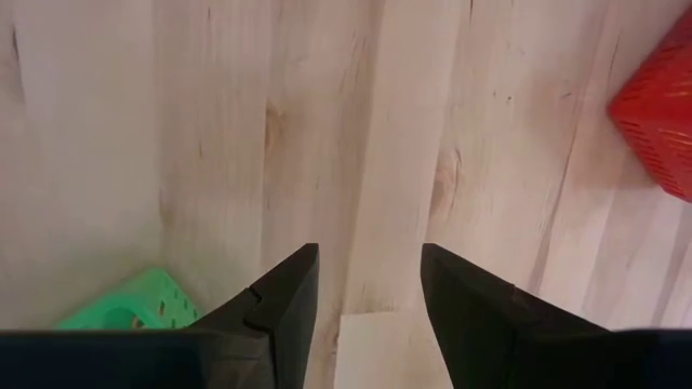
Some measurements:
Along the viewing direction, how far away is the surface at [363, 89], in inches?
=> It's about 6.7 inches away.
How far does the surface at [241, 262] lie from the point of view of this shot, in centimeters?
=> I'd say 17.4 centimeters.
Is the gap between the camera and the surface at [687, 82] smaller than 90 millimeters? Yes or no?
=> no
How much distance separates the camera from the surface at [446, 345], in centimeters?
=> 9.0 centimeters from the camera.
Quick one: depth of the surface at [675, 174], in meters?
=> It's roughly 0.210 meters from the lens.
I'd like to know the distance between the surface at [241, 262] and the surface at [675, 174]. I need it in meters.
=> About 0.258 meters.
